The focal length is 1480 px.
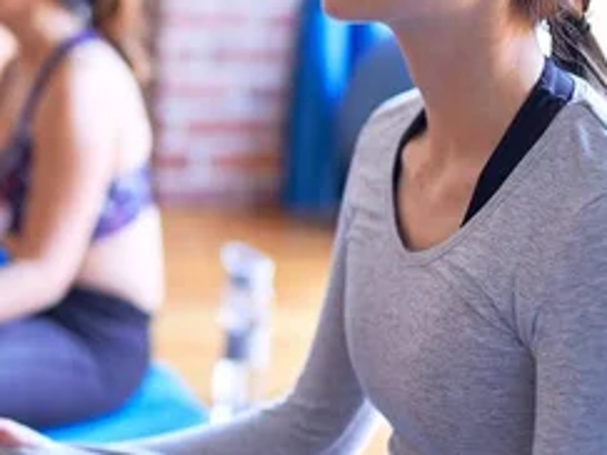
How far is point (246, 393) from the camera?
267cm

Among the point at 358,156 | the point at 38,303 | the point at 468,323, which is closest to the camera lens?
the point at 468,323

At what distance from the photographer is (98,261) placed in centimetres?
236

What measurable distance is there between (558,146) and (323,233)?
9.76 ft

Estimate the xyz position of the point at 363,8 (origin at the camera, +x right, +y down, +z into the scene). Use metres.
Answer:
(0.04, -0.16, 1.08)

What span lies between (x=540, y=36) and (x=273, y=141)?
3.15 m

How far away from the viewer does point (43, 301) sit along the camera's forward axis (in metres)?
2.26

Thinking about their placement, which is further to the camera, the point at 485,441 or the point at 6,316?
the point at 6,316

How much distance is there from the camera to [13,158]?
244cm

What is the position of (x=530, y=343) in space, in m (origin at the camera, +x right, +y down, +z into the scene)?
(0.15, 0.08, 1.03)

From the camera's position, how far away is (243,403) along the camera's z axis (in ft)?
8.72

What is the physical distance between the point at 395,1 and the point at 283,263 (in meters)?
2.61

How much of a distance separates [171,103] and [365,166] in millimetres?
2905

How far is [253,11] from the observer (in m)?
4.19

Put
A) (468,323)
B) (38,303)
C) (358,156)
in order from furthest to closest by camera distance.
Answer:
(38,303) > (358,156) > (468,323)

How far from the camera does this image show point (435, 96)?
114 cm

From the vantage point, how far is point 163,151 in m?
4.16

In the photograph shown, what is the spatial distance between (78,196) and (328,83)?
6.46 feet

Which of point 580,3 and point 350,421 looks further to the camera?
point 350,421

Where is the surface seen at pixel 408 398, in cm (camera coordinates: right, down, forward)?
(8, 13, 113)

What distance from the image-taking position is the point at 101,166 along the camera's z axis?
2.24 m

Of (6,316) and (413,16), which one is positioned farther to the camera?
(6,316)

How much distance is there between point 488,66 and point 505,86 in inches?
0.8
